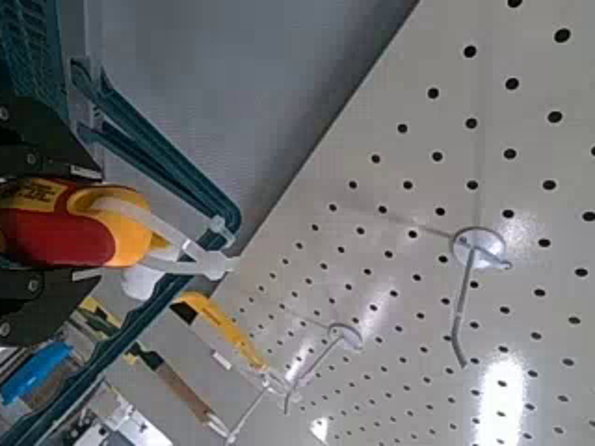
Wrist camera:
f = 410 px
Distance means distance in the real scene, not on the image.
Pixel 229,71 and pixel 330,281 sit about 206 mm from each other.
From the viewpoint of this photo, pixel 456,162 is 266 mm away.
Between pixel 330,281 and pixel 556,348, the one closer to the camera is pixel 556,348.
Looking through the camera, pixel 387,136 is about 278 mm away.
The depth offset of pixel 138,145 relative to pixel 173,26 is -107 mm.
